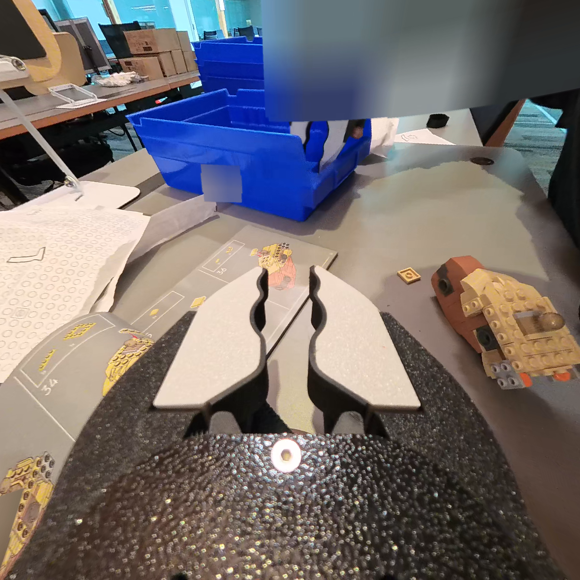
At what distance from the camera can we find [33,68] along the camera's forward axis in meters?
0.333

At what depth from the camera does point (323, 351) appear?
0.077 m

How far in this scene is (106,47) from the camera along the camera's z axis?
12.460 ft

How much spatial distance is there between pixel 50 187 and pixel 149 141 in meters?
2.075

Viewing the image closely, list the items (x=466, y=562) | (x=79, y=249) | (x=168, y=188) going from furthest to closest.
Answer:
(x=168, y=188) → (x=79, y=249) → (x=466, y=562)

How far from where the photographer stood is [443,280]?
0.201m

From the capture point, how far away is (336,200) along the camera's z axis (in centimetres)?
35.5

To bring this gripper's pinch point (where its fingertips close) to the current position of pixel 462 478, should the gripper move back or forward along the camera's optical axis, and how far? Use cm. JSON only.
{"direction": "back", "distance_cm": 9.3}

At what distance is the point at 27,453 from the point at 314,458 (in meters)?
0.189

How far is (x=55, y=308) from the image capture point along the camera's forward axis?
21.3cm

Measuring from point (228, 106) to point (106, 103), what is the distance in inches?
59.60

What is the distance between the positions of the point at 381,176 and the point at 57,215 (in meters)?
0.448

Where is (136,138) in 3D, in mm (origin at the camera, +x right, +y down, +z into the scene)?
(-1803, -1778, 2856)

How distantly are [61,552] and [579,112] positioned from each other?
0.463 metres

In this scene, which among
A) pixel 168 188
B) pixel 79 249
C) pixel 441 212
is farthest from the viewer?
pixel 168 188

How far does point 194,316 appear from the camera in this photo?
91mm

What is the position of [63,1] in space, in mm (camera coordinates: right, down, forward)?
(-4616, -5885, 4961)

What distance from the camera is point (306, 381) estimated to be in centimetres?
17.9

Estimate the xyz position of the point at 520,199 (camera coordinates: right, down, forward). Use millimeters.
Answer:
(312, -122, 329)

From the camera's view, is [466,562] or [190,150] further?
[190,150]

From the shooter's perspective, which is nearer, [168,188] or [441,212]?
[441,212]

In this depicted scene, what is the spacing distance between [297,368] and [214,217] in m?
0.249

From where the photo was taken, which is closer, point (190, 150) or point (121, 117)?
point (190, 150)

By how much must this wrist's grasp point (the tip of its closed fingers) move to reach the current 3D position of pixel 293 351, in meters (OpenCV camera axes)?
(0.004, 0.060, 0.052)

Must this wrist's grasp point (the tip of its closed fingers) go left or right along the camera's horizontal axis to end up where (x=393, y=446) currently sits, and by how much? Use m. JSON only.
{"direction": "right", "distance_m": 0.022}

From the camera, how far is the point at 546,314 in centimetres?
13.4

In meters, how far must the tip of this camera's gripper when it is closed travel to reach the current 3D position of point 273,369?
0.084
